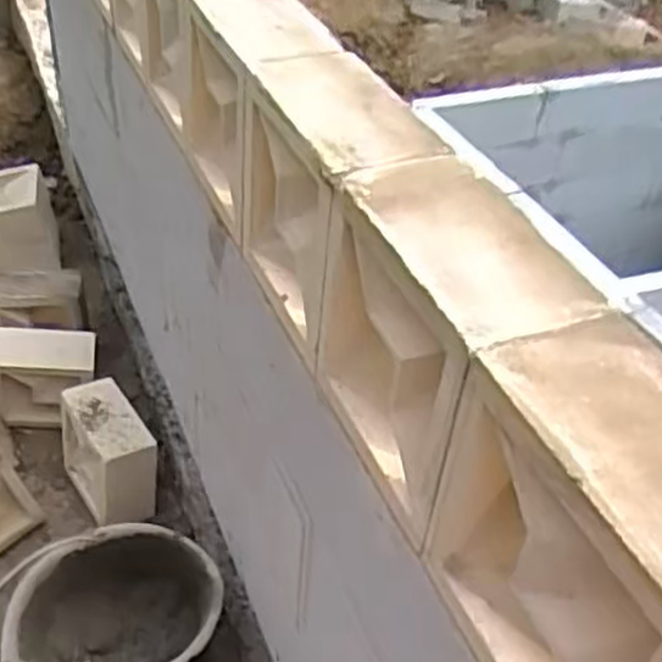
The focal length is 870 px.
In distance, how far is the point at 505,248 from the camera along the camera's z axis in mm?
569

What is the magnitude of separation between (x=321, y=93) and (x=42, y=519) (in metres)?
1.015

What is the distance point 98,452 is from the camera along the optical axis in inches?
55.57

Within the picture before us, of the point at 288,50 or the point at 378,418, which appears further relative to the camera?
the point at 288,50

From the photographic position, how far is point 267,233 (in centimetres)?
83.1

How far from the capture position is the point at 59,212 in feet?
6.954

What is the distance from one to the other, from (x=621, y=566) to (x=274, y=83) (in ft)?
1.635

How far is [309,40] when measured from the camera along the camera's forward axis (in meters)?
0.794

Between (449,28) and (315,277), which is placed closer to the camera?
(315,277)

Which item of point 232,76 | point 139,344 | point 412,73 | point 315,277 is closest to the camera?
point 315,277

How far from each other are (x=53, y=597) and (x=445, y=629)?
68.0cm

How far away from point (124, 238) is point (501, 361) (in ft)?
3.867

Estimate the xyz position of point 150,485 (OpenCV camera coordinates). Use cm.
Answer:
(-31.8, 27.1, 148.2)

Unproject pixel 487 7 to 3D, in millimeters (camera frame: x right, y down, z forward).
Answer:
(457, -971, 2795)

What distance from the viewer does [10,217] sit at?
1761 millimetres

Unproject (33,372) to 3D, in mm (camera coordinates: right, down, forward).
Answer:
(-543, 76, 1532)

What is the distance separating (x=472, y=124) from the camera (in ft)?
8.889

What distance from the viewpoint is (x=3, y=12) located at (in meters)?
2.374

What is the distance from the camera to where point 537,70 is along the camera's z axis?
107.96 inches

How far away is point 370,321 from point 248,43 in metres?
0.320

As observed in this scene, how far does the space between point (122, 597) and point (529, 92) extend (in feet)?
6.317

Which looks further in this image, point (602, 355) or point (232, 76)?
point (232, 76)

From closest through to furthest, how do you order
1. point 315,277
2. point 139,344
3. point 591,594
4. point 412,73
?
point 591,594 < point 315,277 < point 139,344 < point 412,73
